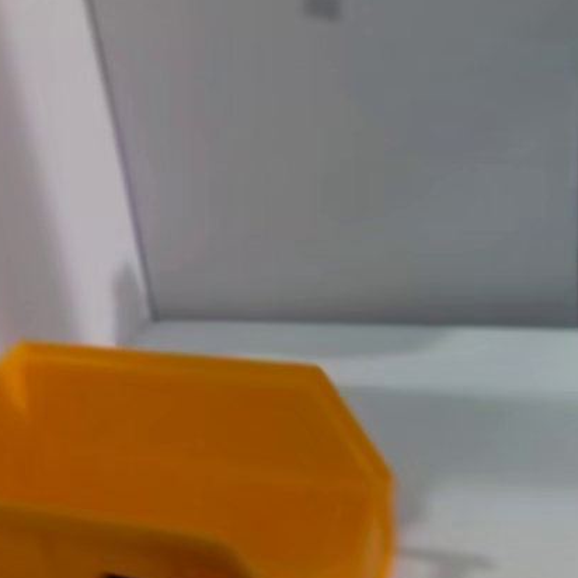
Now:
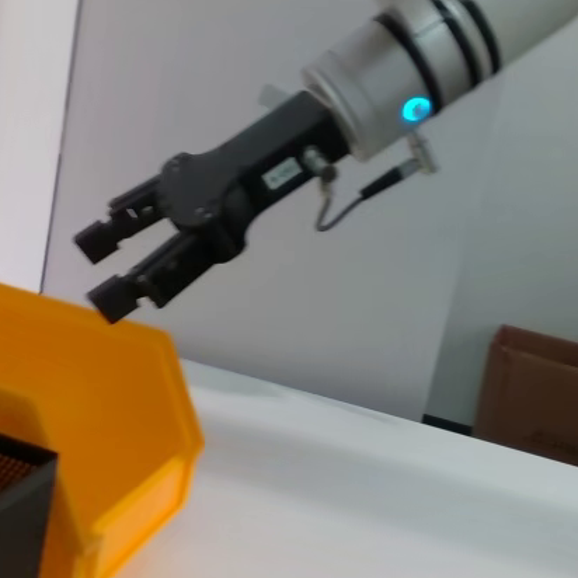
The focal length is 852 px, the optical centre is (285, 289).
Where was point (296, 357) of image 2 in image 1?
[429, 289]
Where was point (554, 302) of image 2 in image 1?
out of view
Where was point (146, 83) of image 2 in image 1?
[192, 46]
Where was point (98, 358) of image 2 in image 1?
[256, 412]
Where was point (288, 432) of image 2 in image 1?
[453, 388]
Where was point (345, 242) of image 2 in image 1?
[454, 156]
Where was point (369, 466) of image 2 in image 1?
[553, 407]
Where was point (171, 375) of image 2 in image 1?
[339, 413]
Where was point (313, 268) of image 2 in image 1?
[425, 193]
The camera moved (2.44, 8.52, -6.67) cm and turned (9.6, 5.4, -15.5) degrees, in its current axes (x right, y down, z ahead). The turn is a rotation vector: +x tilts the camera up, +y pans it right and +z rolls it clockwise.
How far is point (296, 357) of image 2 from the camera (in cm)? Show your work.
Same point in image 1: (429, 289)
Lens distortion: small
Corrected for the turn = (429, 289) rotated by (-9.6, -5.4, 15.5) degrees = (325, 459)
Disparity in y = 459 - 357 = 102 px
Pixels from centre = 459 - 289 = 170 px
Depth = (focal length * move down - pixels from centre * move ahead) / disparity = (852 * 8.52 - 170 * (-6.67)) / 102 = (7259.04 - (-1133.9)) / 102 = 8392.94 / 102 = 82.3 cm
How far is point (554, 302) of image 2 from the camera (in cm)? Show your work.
Same point in image 1: out of view, so can't triangulate
Estimated depth: about 249.7 cm
